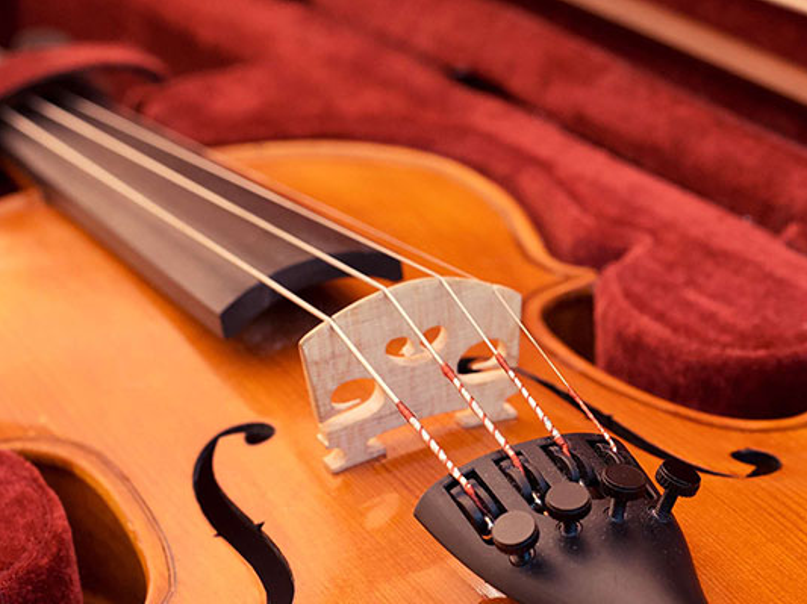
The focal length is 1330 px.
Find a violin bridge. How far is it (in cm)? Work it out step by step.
Location: (408, 362)
Endpoints: (312, 410), (517, 311)
Span in pixels = √((517 − 312)² + (410 − 311)²) = 228 px
Actual span ≈ 4.0 cm
Distance from the camera = focal length × actual span ÷ span in pixels = 1330 × 4.0 ÷ 228 = 23.3 cm
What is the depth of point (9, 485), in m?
0.24
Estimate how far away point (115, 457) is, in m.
0.24
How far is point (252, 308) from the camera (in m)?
0.26
